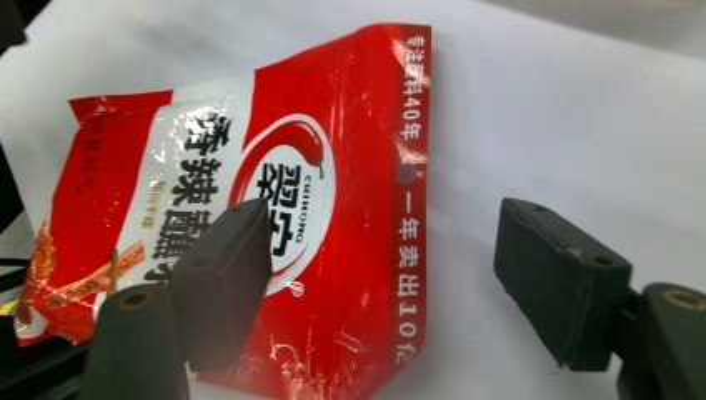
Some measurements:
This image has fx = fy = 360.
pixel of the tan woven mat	Not in the image
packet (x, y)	(333, 209)
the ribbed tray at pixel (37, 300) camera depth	Not in frame
